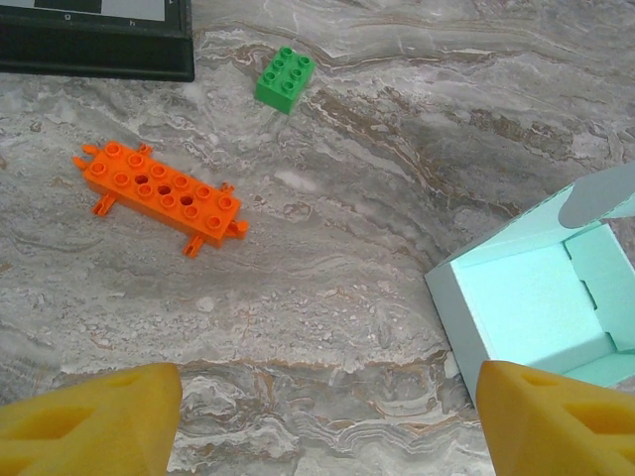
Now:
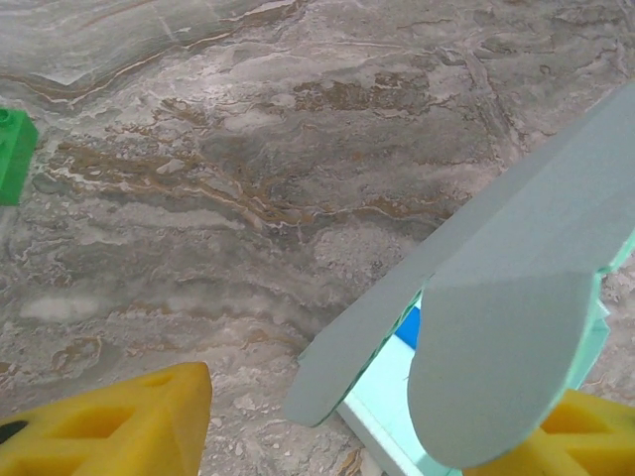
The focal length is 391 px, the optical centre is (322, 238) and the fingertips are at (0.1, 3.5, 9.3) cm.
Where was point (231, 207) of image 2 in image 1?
[409, 167]
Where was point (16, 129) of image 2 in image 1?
[309, 72]
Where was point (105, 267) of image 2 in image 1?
[326, 169]
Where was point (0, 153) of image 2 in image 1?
[298, 81]
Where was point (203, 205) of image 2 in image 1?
[393, 159]
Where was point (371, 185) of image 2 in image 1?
[507, 193]
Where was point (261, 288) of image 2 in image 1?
[414, 223]
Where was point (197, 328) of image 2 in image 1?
[368, 228]
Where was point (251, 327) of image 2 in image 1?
[401, 243]
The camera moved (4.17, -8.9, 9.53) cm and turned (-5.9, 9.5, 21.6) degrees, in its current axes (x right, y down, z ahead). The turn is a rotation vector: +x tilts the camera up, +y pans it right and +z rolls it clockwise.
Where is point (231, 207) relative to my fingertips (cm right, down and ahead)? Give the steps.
Match in image 1: (409, 167)
Lens distortion: small
Without the rotation = (409, 167) rotated by (5.9, -9.5, -21.6) degrees = (306, 111)
Shift in y = 111 - 207 = -96 px
Pixels from centre = 111 - 238 = -127 px
Depth = (focal length * move down - pixels from centre * move ahead) / shift = (391 * (-8.9) - (-127) * 9.53) / (-96) = (-3479.9 - (-1210.31)) / (-96) = -2269.59 / (-96) = 23.6 cm
Right of the camera = (x - centre x) * depth / focal length = (231 - 322) * 23.6 / 391 = -5.5 cm
Down from the camera = (y - centre y) * depth / focal length = (207 - 238) * 23.6 / 391 = -1.9 cm
From the fingertips = (right, down, depth) - fingertips = (-5.5, -1.9, 23.6) - (0.1, 3.5, 9.3) = (-5.6, -5.4, 14.3) cm
Between the fingers? no
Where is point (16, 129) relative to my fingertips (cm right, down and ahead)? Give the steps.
Match in image 1: (309, 72)
Lens distortion: small
Without the rotation = (309, 72) rotated by (5.9, -9.5, -21.6) degrees = (168, 47)
Shift in x = 168 - 16 = 152 px
Pixels from centre = 168 - 322 = -154 px
Depth = (focal length * move right - pixels from centre * move ahead) / shift = (391 * 4.17 - (-154) * 9.53) / 152 = (1630.47 - (-1467.62)) / 152 = 3098.09 / 152 = 20.4 cm
Right of the camera ~ -16.2 cm
Down from the camera ~ -5.8 cm
From the fingertips = (right, down, depth) - fingertips = (-16.2, -5.8, 20.4) - (0.1, 3.5, 9.3) = (-16.3, -9.3, 11.1) cm
Between the fingers? no
